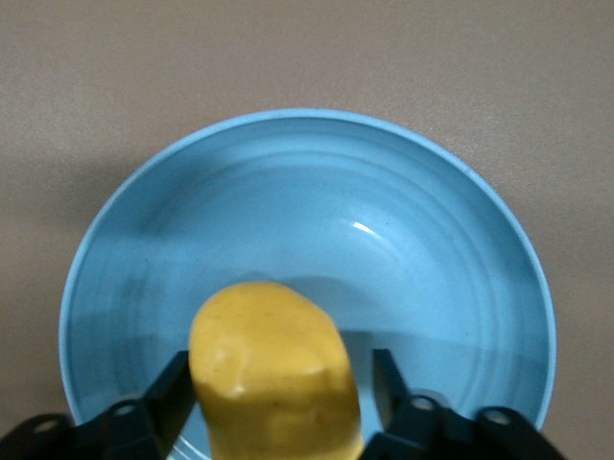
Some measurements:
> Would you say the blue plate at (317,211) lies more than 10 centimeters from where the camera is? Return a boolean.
true
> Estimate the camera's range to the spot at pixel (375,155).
14.8 centimeters
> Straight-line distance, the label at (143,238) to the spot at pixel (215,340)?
can't see any label
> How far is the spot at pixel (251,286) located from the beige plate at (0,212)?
can't see any beige plate
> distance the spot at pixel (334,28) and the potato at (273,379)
13.6 centimeters
